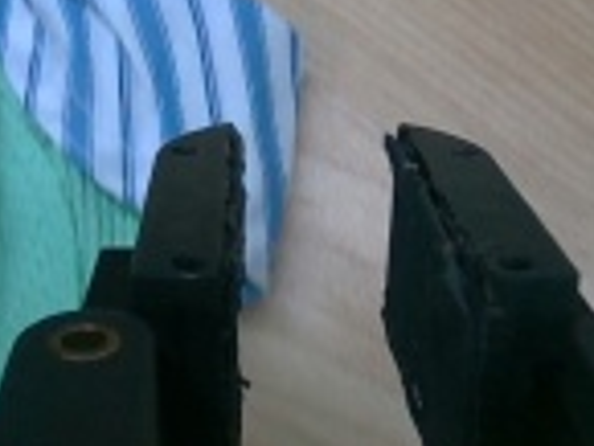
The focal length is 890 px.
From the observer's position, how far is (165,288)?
7.2 centimetres

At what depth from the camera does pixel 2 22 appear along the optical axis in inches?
5.64

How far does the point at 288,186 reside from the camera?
0.492 ft

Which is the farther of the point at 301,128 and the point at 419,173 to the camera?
the point at 301,128

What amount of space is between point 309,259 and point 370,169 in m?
0.018

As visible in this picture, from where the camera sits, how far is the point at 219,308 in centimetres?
7.2

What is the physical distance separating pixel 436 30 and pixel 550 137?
2.7 cm

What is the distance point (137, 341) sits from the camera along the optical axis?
6.9 centimetres

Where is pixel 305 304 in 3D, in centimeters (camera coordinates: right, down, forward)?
(0.1, 1.3, 14.7)

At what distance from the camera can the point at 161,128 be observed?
0.141m

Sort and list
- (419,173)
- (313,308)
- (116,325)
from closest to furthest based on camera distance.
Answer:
(116,325) < (419,173) < (313,308)

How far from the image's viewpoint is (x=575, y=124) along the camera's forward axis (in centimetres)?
15.2

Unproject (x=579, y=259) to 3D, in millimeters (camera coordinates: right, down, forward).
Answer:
(45, 6, 148)

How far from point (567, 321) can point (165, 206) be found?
3.6 cm

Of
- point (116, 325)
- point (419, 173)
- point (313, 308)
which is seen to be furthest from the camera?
point (313, 308)

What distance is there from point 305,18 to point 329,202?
0.034 metres

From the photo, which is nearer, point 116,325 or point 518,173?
point 116,325

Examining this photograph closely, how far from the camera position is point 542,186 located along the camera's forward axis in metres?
0.150

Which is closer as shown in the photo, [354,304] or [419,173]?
[419,173]

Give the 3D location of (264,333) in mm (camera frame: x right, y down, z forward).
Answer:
(-6, 18, 147)

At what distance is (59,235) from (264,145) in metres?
0.036

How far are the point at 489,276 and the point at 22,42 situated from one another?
0.097 meters

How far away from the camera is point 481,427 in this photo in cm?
7.8
